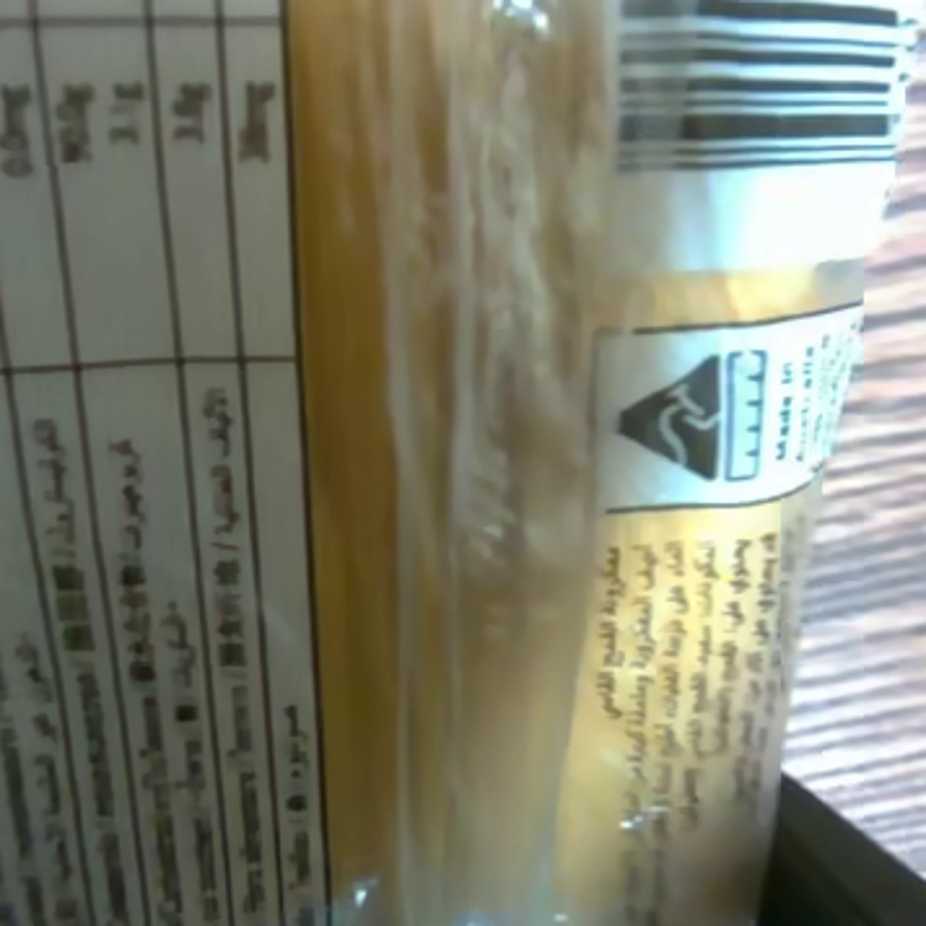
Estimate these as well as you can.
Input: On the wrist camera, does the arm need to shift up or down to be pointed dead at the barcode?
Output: Camera frame says up.
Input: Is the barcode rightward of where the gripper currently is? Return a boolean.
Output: true
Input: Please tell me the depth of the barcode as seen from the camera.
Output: Roughly 2.0 inches.
